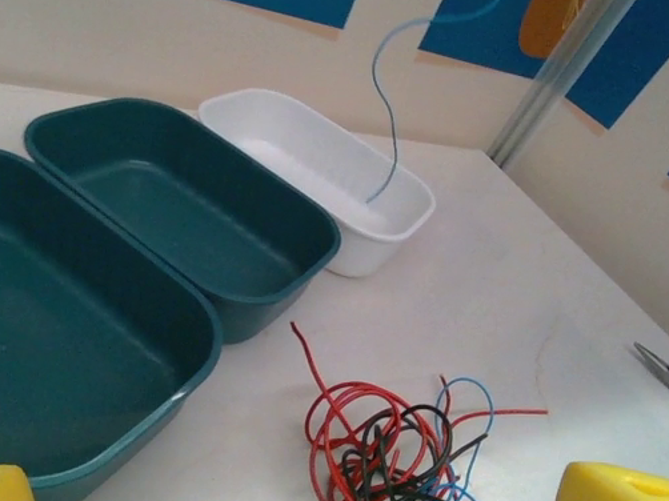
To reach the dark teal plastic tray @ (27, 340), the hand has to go left.
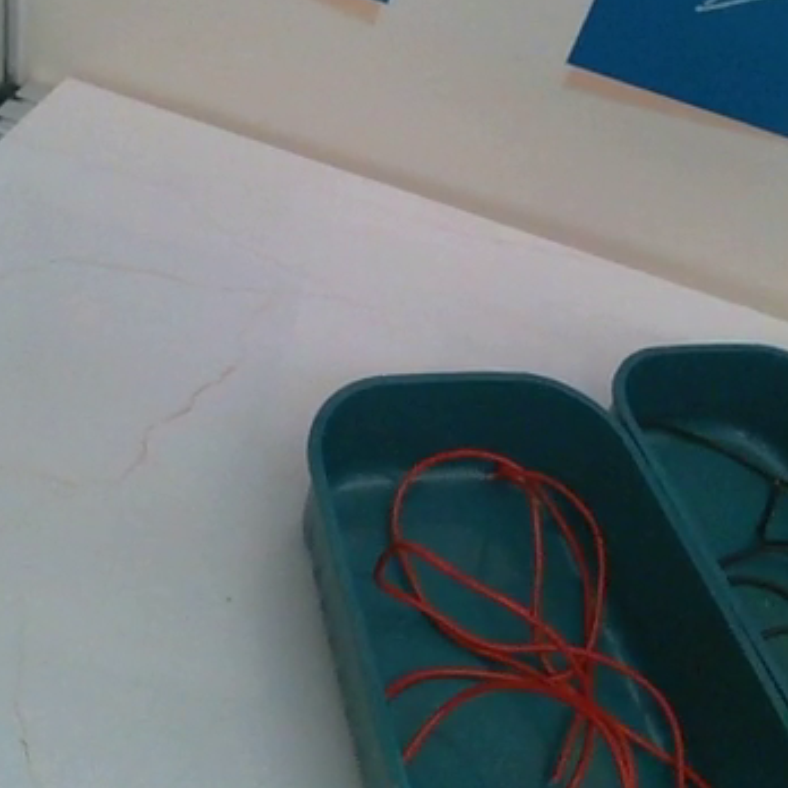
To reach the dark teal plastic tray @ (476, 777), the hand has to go right.
